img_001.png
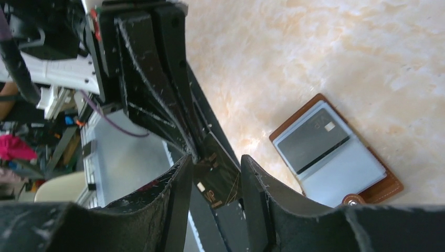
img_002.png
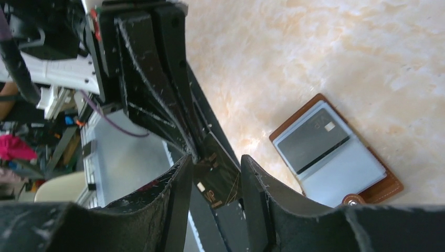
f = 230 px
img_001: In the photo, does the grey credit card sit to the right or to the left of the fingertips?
right

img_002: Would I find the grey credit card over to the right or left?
right

